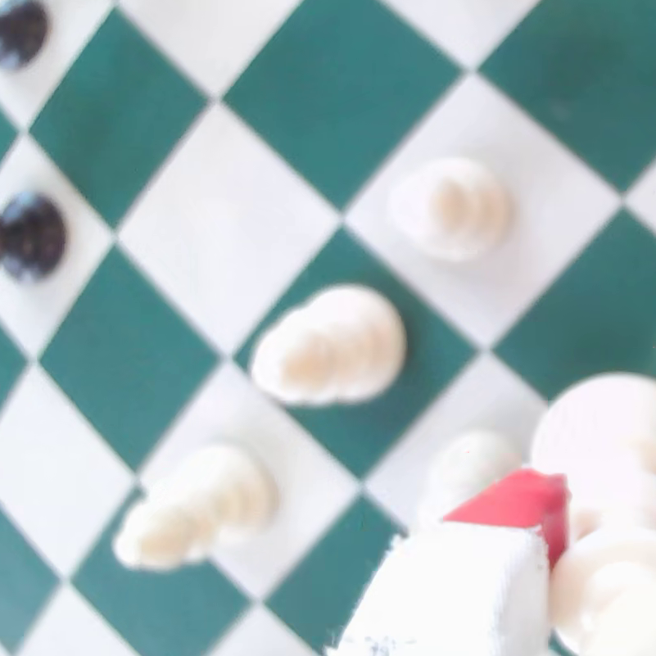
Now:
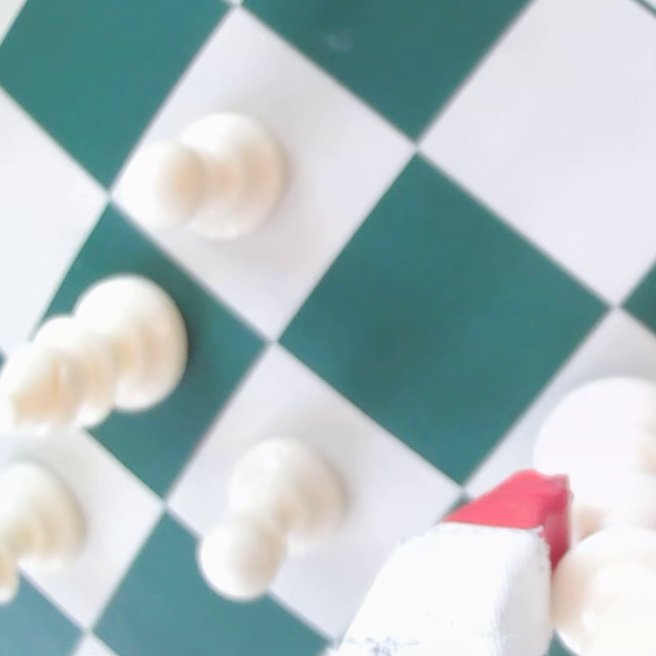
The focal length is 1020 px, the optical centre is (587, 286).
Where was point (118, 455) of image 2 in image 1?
[322, 441]
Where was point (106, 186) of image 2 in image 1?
[340, 210]
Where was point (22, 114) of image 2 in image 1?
[257, 141]
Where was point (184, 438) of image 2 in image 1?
[388, 430]
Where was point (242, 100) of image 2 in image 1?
[474, 149]
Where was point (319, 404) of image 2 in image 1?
[521, 408]
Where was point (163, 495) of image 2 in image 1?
[361, 478]
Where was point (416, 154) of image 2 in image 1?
[622, 206]
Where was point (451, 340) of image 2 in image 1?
[640, 359]
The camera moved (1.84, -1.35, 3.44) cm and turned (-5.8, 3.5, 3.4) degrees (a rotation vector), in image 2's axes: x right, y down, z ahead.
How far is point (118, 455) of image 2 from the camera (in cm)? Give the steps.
In image 1: (322, 441)
Lens distortion: too large to triangulate
Depth ≈ 15.2 cm
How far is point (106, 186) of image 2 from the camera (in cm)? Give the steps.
In image 1: (340, 210)
Lens distortion: too large to triangulate
Depth ≈ 14.5 cm
